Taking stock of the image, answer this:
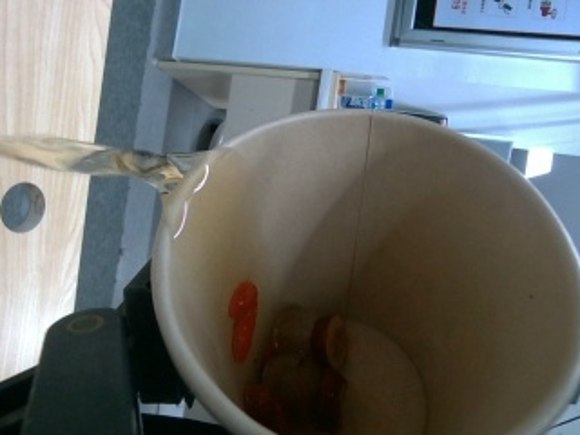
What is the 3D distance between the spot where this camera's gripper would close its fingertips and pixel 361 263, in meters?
0.026

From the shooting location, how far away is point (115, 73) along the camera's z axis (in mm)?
1355

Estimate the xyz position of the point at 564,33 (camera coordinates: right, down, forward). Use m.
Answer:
(0.896, -0.600, 1.228)

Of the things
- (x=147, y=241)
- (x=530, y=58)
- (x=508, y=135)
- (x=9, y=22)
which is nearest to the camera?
(x=9, y=22)

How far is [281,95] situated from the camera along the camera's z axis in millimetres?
1481

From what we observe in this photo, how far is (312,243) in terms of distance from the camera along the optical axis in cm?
12.5

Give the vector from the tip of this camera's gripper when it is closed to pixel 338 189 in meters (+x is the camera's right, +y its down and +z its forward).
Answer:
(-0.001, -0.015, 0.002)

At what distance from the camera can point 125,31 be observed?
4.519ft

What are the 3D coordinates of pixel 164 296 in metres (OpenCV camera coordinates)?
(-0.021, 0.013, 0.066)

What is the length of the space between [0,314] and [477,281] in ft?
1.455

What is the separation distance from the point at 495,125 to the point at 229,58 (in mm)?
1207

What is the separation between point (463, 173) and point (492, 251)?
0.019 meters

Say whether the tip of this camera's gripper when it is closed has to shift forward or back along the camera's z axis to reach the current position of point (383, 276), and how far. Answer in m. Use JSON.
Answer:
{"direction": "forward", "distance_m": 0.021}

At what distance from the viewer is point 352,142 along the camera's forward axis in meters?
0.102

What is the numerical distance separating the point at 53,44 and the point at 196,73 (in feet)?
4.182

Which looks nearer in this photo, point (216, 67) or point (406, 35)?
point (406, 35)

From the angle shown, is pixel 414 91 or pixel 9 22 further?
pixel 414 91

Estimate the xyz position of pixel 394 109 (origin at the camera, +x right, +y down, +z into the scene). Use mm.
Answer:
(469, -483, 1740)

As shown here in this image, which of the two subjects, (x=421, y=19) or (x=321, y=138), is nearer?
(x=321, y=138)

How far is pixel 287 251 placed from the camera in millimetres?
120

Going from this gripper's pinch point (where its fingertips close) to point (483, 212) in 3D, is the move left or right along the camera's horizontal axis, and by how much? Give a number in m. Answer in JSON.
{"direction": "right", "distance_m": 0.030}

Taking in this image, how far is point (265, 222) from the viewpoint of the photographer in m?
0.104

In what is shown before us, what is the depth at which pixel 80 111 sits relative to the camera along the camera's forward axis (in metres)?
0.448

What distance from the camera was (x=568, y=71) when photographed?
4.126 ft

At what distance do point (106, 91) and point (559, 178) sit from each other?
2.196 m

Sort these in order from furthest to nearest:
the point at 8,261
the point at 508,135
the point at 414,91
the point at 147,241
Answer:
the point at 508,135 → the point at 147,241 → the point at 414,91 → the point at 8,261

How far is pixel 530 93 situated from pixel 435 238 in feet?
4.975
